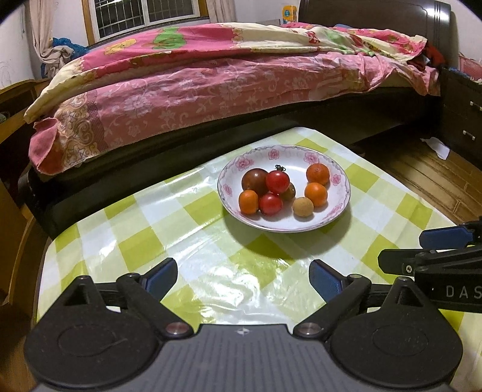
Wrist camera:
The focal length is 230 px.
Quick check: how far is the white plate @ x=294, y=164 from the green-checked tablecloth @ x=186, y=229? (Unit: cm) -> ~19.5 cm
how wide would u say the tan longan @ x=303, y=206 is
(Unit: cm) -> ~2.8 cm
Say the depth of the white plate @ x=294, y=164. (Unit: cm) -> ~35.2 cm
